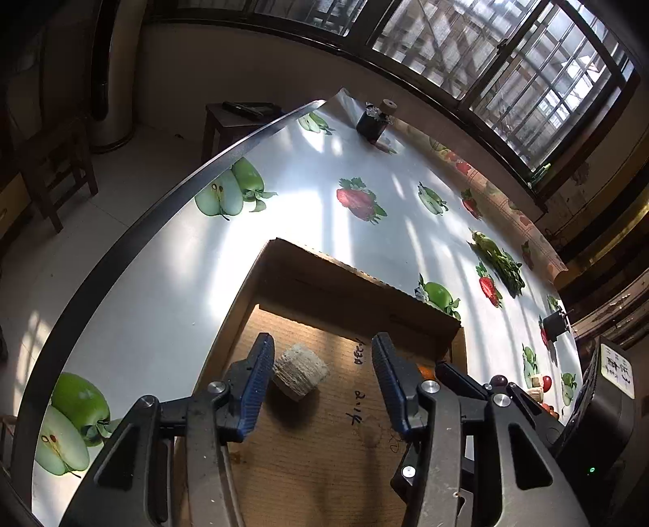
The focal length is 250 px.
> How much larger is the depth of the shallow cardboard box seen at (x=349, y=279) than that of the pale ribbed chunk seen at (x=299, y=371) in cm? Leave out the unit.
5.4
> Give the depth of the spot at pixel (x=525, y=208) relative to the camera. I need it in cm. Leave out the unit.
104.2
> Estimate the camera's range to the spot at pixel (x=210, y=123). I need it in cm. Leave out the unit.
83.1
> Find the distance between the spot at pixel (x=297, y=317) and the camera. I need it in cm. Leave out the unit.
19.5
> Camera distance of the spot at pixel (x=164, y=263) in cm? Leave out the unit.
15.6
